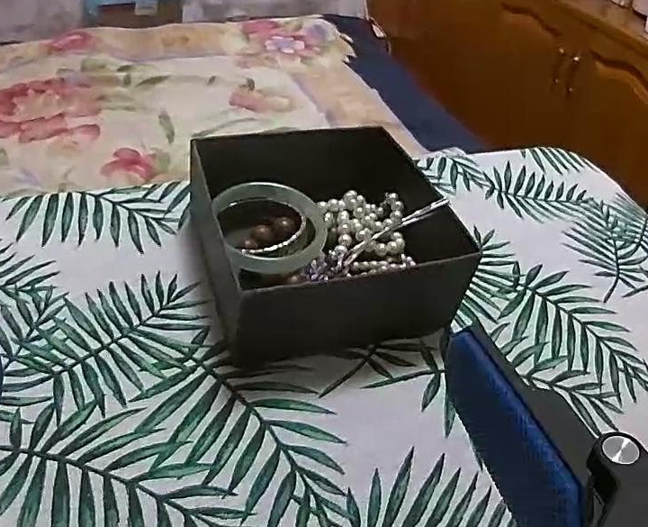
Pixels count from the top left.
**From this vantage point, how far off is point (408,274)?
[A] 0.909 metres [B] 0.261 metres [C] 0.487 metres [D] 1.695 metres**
B

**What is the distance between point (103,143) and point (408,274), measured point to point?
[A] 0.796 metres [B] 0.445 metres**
A

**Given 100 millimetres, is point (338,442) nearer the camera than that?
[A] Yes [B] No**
B

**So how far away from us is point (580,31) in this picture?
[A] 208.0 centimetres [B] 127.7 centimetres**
B

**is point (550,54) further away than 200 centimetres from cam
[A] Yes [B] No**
B

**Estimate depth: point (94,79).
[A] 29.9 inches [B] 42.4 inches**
B

